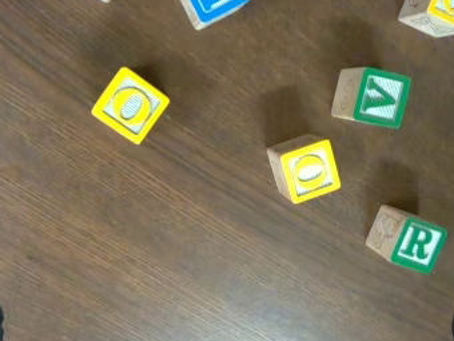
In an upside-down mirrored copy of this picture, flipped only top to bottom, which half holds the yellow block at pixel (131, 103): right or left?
Left

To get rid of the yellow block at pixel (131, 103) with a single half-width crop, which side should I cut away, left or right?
Left

